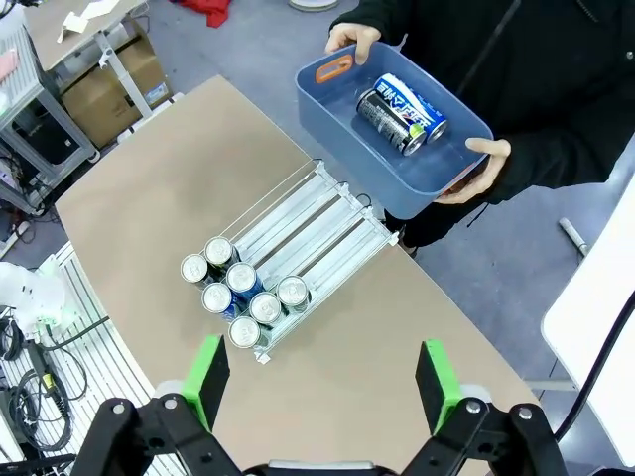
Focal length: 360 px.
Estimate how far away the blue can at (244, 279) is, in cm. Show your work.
Real size ≈ 5.0 cm
Opposite edges: (231, 290), (255, 272)
Size in the image = sqrt((255 - 231)^2 + (290 - 272)^2) = 30 px
Depth = focal length * real size / size in the image = 360 * 5.0 / 30 = 60.0 cm
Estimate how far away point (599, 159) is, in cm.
47.9
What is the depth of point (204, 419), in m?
0.115
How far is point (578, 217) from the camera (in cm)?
175.9
